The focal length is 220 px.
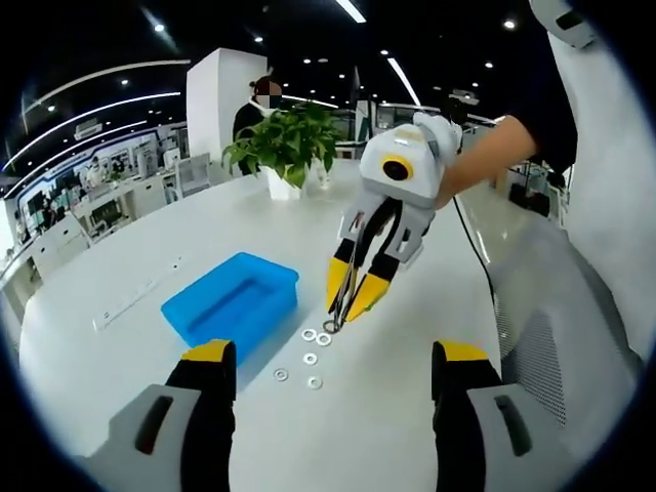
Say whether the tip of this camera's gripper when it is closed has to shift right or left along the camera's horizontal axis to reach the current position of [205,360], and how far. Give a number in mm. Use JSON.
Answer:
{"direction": "left", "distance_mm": 62}

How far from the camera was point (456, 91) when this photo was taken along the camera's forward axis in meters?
3.553

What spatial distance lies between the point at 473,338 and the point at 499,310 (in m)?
0.116

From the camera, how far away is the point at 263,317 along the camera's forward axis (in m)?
0.239

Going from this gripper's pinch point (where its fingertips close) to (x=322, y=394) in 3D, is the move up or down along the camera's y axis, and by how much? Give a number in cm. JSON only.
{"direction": "down", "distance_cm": 9.4}

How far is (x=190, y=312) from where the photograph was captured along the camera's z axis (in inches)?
9.78

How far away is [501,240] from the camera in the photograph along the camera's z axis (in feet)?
7.486

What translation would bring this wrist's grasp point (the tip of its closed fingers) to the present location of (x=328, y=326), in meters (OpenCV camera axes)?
(-0.008, 0.046, 0.153)

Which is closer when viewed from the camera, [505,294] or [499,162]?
[499,162]

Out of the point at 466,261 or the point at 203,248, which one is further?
the point at 203,248

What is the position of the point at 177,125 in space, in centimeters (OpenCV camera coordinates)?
(-393.6, -308.2, 381.8)

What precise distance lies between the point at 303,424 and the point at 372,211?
0.729ft

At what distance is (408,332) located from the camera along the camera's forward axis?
25.5cm

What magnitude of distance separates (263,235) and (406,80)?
16.621ft

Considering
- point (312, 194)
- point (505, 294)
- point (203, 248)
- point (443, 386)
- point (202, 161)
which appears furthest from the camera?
point (202, 161)

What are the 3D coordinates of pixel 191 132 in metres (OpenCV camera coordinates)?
(-2.300, -1.854, 2.616)

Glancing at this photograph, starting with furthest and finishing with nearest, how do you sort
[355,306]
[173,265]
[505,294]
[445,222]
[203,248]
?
[445,222], [203,248], [173,265], [505,294], [355,306]

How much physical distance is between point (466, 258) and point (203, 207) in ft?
2.809

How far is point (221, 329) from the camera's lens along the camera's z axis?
25.0cm

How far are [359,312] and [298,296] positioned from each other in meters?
0.163

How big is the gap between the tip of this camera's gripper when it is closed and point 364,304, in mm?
65

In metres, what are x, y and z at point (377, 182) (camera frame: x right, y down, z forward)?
(0.044, -0.061, 0.198)

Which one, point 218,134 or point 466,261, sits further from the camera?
point 218,134

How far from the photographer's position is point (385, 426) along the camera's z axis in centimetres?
14.8

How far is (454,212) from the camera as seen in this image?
2.133 ft

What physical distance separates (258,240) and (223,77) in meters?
3.202

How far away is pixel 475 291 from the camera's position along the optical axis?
0.311m
